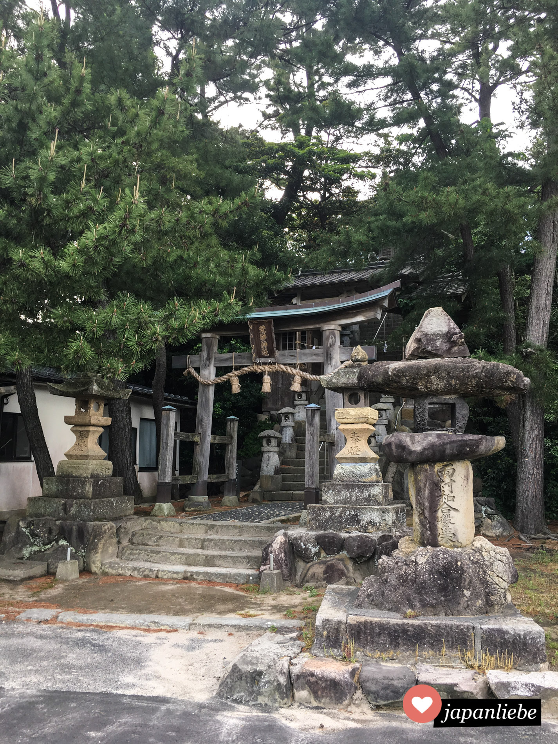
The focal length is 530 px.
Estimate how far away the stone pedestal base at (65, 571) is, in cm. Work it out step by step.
Endpoints: (56, 570), (78, 570)
Physical span ~ 31.1 cm
Span in pixels = 78 - 56 = 22 px
Depth = focal length * physical span / span in pixels = 530 * 31.1 / 22 = 749.2 cm
